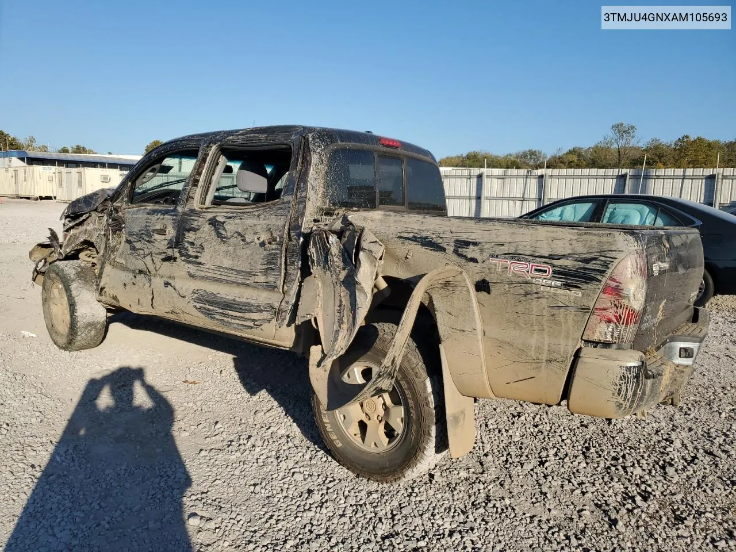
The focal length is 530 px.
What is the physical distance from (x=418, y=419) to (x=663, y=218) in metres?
5.65

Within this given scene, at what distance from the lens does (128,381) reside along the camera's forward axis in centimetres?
442

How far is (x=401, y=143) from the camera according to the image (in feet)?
14.0

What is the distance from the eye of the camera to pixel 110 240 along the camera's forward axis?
4742mm

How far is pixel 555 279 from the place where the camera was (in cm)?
240

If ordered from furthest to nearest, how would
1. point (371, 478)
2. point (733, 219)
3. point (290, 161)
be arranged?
point (733, 219) → point (290, 161) → point (371, 478)

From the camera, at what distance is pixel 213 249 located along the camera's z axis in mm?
3732

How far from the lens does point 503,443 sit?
3506 mm

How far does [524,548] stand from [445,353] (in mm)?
978

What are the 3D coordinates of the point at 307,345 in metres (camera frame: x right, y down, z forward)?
(-0.39, 0.45, 3.42)

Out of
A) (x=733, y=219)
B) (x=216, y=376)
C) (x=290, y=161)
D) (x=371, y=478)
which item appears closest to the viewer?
(x=371, y=478)

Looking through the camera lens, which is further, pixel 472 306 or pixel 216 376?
pixel 216 376

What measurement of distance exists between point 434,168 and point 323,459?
273 centimetres

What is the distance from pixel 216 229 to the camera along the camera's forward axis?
3.71m

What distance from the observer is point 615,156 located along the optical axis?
3200 centimetres

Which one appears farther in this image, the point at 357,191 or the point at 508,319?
the point at 357,191

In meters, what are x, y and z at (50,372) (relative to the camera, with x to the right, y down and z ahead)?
(-2.76, 0.84, 4.58)

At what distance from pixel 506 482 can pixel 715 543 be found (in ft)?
3.34

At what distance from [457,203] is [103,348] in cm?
1497

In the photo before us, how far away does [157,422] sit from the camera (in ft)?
12.1

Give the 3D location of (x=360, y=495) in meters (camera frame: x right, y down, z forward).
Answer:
(-0.04, 1.23, 2.94)

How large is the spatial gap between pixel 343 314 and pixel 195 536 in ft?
4.24
